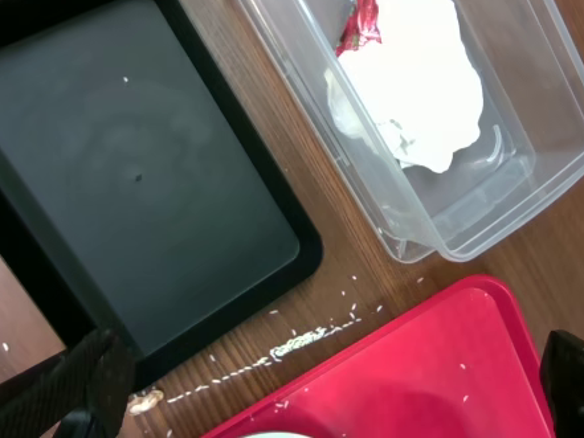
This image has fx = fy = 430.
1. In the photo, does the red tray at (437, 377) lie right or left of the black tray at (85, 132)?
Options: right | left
right
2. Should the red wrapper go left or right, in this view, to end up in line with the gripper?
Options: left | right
left
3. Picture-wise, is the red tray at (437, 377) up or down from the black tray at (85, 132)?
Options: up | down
down
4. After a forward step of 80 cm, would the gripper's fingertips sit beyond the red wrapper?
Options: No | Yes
Yes
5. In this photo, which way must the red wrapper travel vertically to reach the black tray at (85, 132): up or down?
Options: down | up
down
